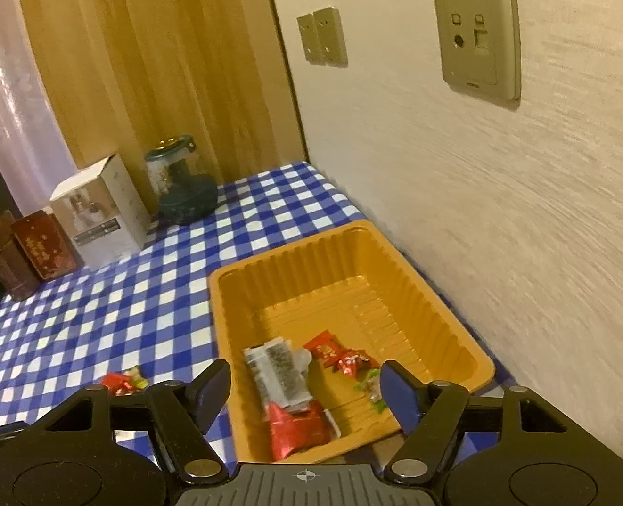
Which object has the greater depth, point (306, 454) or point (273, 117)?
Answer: point (273, 117)
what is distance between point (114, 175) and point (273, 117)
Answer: approximately 14.2 inches
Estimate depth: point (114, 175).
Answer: approximately 23.9 inches
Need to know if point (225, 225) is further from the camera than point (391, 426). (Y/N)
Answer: Y
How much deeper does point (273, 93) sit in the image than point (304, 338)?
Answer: approximately 12.5 inches
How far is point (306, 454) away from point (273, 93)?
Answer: approximately 27.7 inches
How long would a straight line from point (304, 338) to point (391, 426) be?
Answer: approximately 7.2 inches
